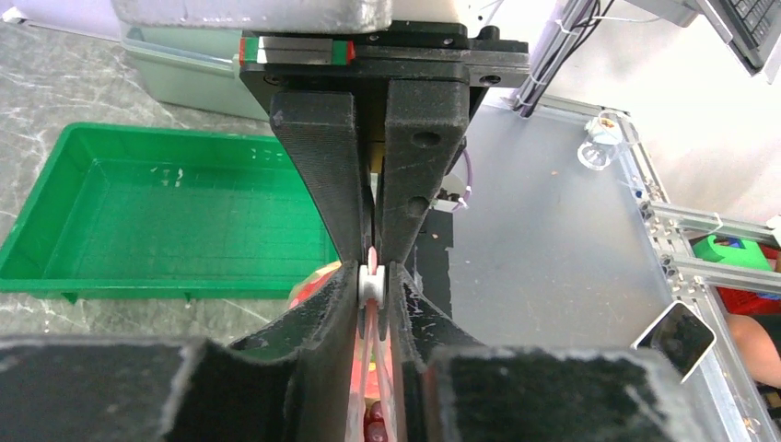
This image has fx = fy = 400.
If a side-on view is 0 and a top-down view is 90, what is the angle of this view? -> About 54°.
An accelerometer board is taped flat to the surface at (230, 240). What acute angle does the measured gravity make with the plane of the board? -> About 90°.
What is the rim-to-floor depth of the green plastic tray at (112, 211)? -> About 0.06 meters.
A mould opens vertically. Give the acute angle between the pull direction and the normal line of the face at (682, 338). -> About 0°.
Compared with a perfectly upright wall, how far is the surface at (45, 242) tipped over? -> About 6°.
